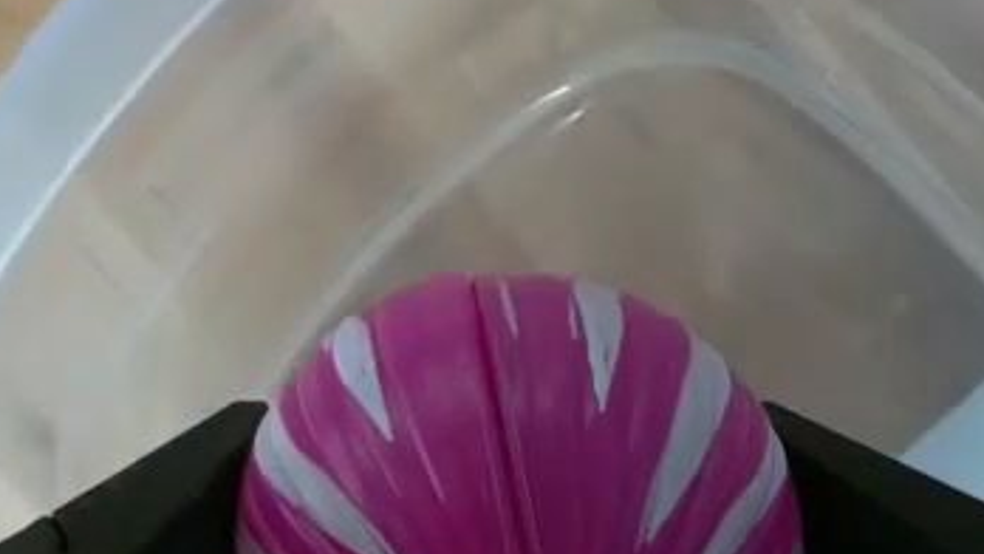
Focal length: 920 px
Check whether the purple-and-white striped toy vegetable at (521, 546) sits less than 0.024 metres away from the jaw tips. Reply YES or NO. NO
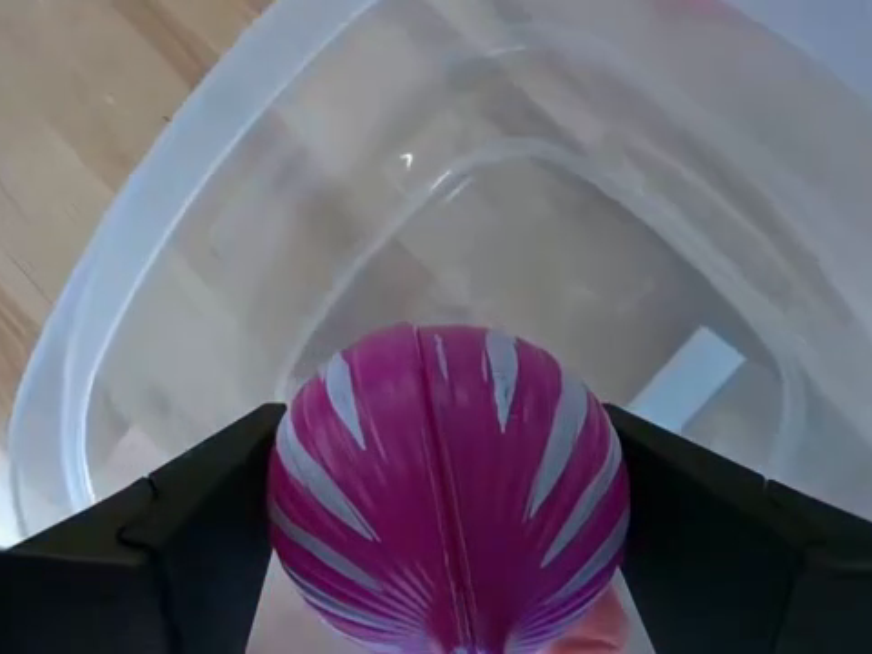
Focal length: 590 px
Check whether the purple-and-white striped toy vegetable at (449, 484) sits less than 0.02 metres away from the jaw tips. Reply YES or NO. NO
